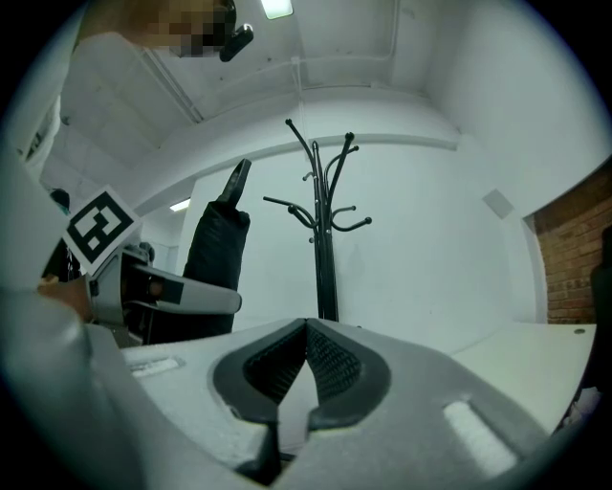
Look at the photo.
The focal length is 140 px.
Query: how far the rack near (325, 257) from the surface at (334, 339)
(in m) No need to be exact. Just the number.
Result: 0.33
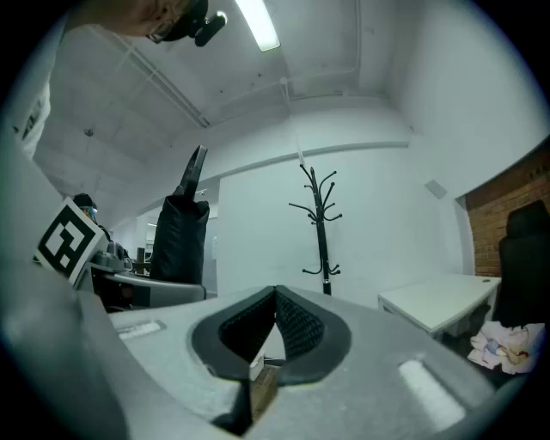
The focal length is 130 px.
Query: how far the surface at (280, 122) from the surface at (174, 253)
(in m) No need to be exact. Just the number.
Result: 2.05
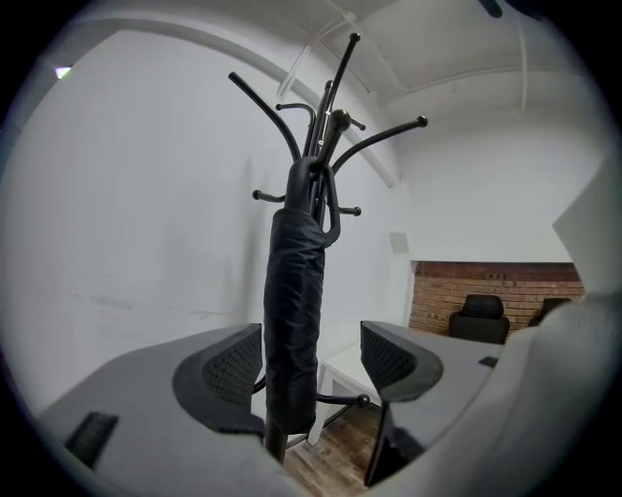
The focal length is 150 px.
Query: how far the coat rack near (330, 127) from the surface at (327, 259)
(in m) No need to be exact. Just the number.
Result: 0.63
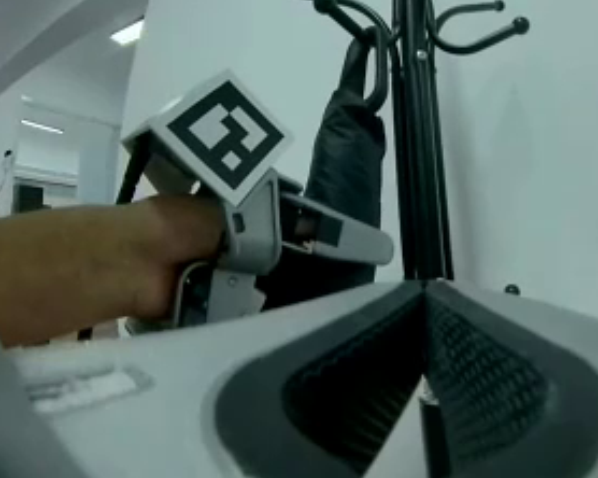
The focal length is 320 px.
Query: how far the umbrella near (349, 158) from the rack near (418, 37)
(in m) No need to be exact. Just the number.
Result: 0.18
